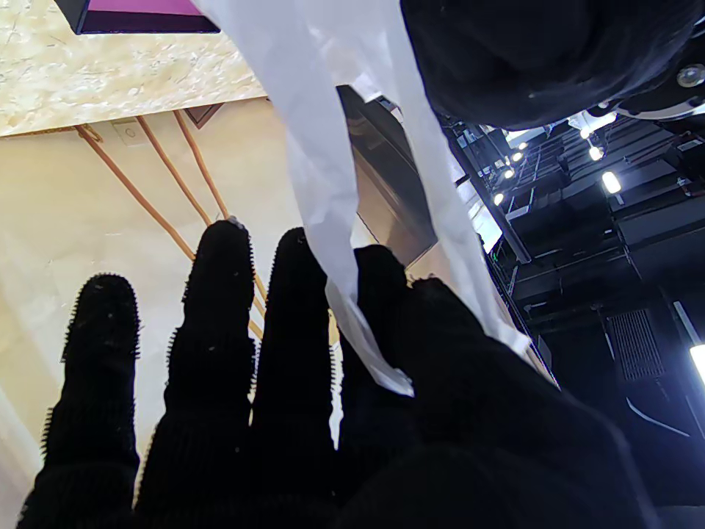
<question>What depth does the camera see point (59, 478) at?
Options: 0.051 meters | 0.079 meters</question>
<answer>0.079 meters</answer>
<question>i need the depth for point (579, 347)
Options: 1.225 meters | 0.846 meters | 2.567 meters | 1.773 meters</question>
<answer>2.567 meters</answer>
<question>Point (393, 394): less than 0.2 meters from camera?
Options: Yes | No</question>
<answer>Yes</answer>
